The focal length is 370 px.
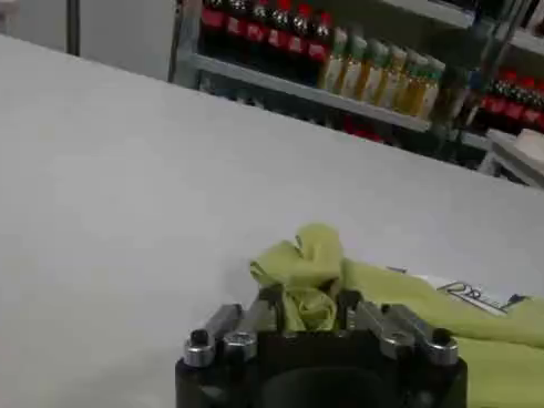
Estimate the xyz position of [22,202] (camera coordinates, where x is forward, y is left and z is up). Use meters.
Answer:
(0.242, 0.163, 0.001)

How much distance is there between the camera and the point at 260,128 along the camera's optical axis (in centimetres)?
49.5

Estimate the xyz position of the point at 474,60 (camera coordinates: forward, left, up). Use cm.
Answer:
(112.0, -63.6, 45.0)

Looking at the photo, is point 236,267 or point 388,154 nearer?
point 236,267

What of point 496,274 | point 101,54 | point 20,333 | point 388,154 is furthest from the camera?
point 101,54

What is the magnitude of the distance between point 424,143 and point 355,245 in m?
1.141

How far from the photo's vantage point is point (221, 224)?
282 millimetres

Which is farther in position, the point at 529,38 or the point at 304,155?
the point at 529,38

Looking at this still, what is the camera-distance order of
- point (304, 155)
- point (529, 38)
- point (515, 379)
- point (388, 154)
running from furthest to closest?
point (529, 38) → point (388, 154) → point (304, 155) → point (515, 379)

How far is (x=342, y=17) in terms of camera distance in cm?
144.7

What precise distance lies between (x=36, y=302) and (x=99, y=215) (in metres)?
0.079

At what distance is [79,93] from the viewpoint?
1.366 ft

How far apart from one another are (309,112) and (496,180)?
0.893 m

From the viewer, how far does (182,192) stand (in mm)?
305

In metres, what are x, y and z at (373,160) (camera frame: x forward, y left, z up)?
(0.520, -0.146, 0.063)

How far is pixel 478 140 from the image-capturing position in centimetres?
121.3

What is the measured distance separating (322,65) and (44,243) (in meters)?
1.181

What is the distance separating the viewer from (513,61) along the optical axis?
4.725 feet

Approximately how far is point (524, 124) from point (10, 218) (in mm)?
1584

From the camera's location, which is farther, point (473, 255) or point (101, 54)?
point (101, 54)

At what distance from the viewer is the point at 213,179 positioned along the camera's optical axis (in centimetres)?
33.9

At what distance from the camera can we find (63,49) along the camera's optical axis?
5.912 ft
